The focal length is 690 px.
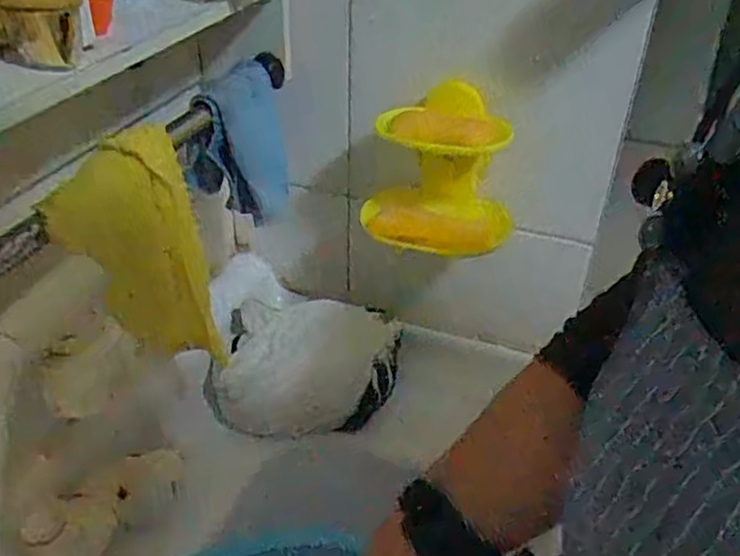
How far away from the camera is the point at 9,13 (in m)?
0.34

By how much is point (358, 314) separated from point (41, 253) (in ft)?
1.21

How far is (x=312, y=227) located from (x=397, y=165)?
0.363 feet

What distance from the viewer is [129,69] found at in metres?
0.40

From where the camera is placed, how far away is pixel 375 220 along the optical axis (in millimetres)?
619

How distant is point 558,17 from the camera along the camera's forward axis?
0.60 metres

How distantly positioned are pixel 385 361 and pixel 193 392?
0.612 feet

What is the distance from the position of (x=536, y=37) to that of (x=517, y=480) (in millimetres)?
382

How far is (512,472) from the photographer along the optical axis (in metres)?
0.45

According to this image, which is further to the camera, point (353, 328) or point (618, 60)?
point (353, 328)

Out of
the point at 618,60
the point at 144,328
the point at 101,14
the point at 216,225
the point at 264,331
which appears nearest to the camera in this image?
the point at 101,14

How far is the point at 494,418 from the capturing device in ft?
1.51

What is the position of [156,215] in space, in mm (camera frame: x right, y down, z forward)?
(-145, -43, 467)

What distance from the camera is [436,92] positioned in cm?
59.8

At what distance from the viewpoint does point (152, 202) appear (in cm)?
45.8

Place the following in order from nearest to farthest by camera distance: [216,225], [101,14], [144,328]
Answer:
[101,14] → [144,328] → [216,225]

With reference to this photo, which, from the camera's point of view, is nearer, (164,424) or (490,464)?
(490,464)

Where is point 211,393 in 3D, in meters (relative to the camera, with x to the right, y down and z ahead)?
(-0.146, 0.106, 0.632)

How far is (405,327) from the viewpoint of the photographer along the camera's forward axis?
2.300ft

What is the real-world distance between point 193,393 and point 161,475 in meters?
0.08

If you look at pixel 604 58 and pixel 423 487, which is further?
pixel 604 58

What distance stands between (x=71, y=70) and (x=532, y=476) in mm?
366

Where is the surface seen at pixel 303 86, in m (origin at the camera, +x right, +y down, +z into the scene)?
(-0.060, -0.173, 0.618)
